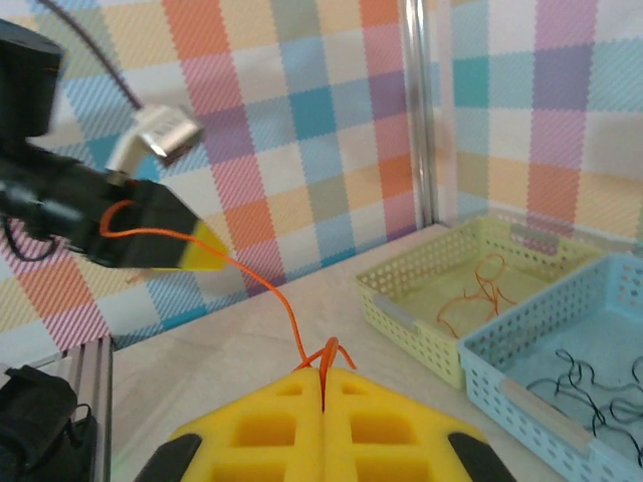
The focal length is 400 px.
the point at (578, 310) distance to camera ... 517 mm.
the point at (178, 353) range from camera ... 634 mm.
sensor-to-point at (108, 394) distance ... 575 mm.
